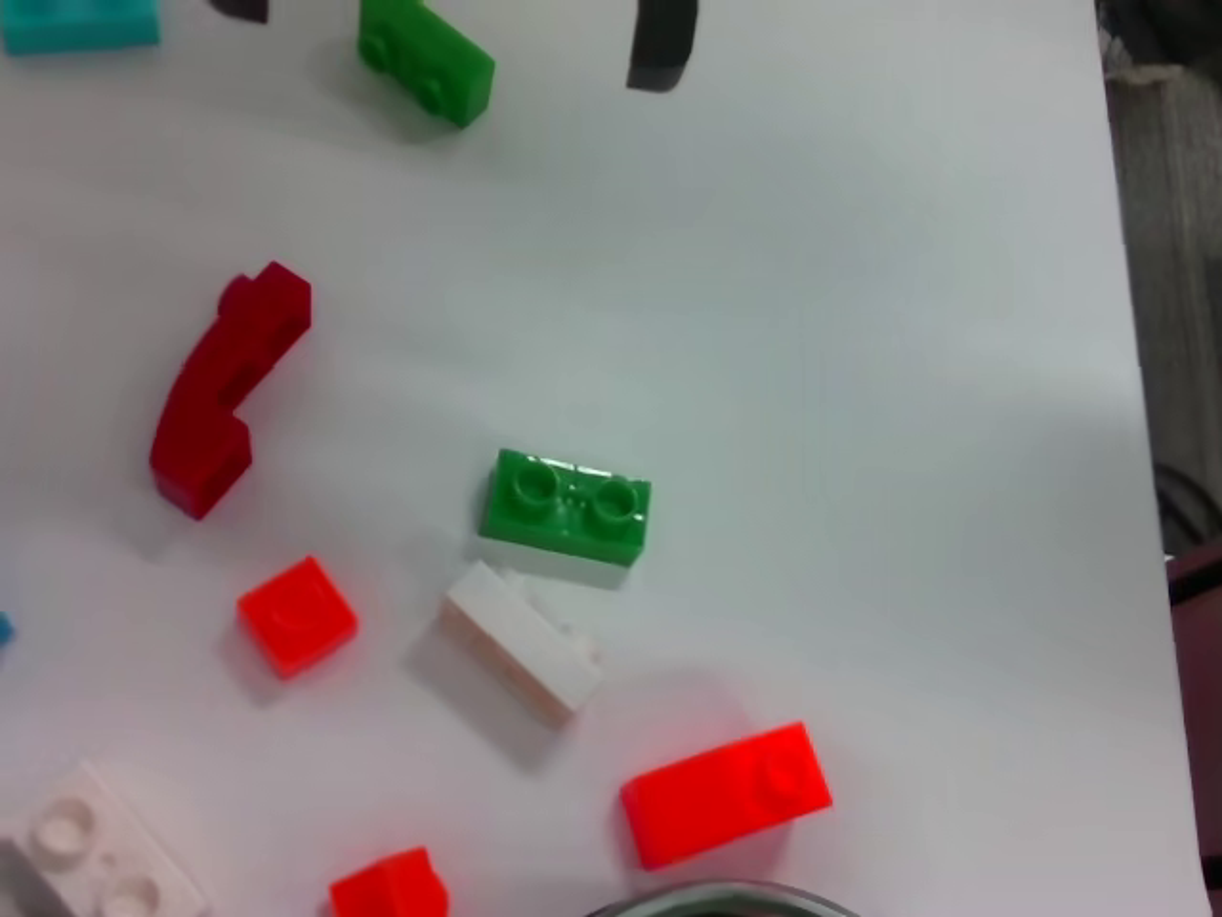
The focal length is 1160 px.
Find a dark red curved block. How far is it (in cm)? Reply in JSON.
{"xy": [226, 390], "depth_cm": 21.5}
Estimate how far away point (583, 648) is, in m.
0.211
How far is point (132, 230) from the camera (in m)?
0.236
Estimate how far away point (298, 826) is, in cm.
20.0
